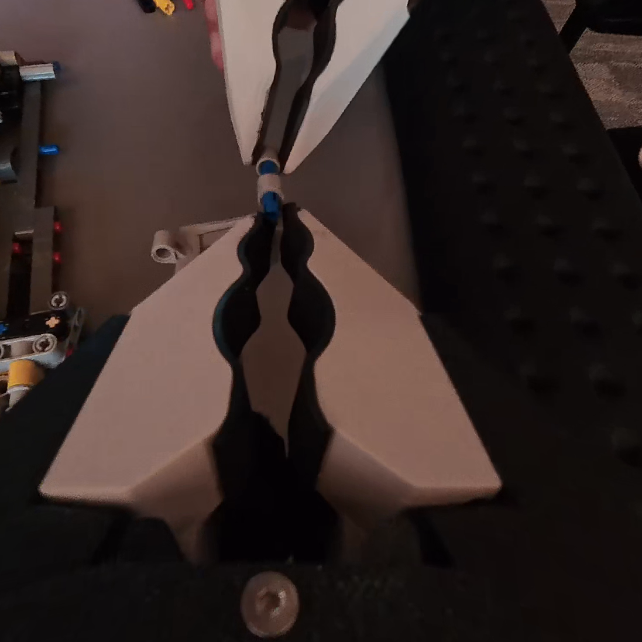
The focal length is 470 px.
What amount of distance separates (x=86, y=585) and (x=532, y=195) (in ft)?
0.684

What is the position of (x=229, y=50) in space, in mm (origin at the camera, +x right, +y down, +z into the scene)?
(-28, -80, 129)

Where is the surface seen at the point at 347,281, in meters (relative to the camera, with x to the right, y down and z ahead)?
(0.005, -0.010, 0.106)

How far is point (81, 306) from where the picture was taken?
0.587ft

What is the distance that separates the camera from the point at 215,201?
0.687ft

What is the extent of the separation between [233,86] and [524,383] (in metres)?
0.134

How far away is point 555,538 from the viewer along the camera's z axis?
0.066 m

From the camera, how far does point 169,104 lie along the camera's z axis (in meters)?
0.232

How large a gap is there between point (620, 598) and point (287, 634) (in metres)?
0.039

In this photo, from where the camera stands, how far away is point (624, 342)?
0.586ft

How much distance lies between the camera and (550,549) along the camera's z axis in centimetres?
6.5

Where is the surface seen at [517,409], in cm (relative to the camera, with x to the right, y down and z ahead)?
(3.1, 1.3, 8.2)

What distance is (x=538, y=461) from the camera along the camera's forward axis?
7.5 cm

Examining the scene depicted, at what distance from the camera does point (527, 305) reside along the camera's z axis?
18.1 cm

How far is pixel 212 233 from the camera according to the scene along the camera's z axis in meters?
0.153
